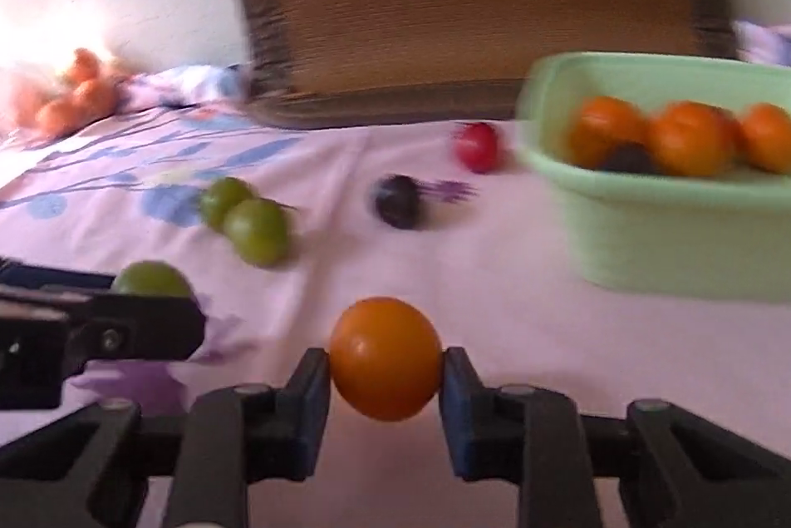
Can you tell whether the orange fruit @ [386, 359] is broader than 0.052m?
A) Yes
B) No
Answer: B) No
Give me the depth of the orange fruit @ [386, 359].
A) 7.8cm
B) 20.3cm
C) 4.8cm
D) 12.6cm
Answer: D) 12.6cm
